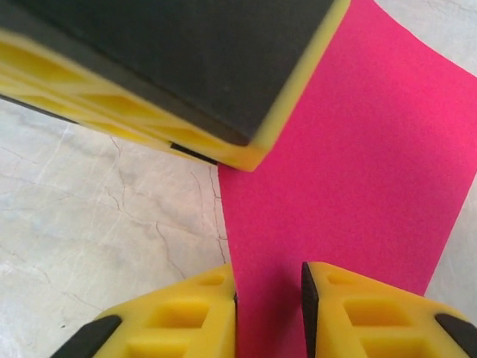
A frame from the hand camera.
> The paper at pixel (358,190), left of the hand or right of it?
right
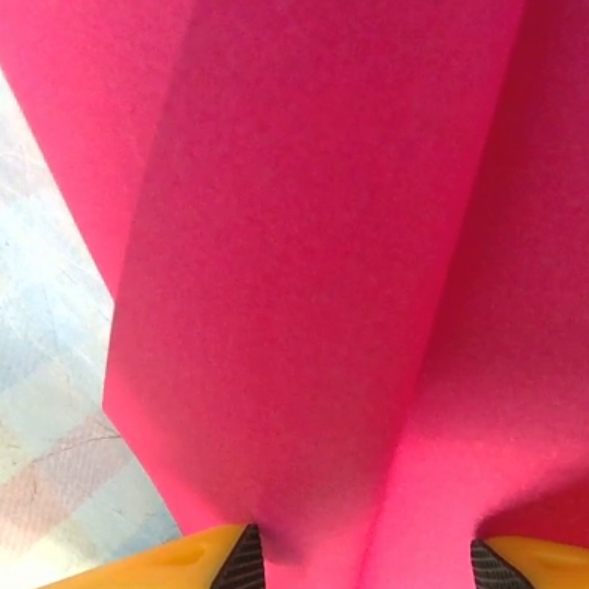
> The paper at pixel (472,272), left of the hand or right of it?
right
